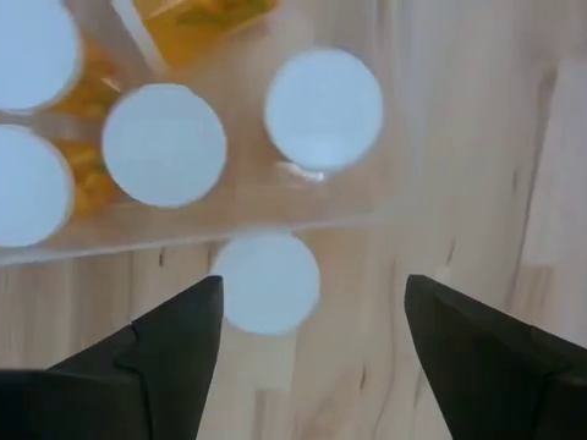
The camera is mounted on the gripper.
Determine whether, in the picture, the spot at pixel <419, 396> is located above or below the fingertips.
The spot at pixel <419, 396> appears below the fingertips in the picture.

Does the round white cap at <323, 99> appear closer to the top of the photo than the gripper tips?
Yes.

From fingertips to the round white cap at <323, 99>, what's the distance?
It's 76 mm.

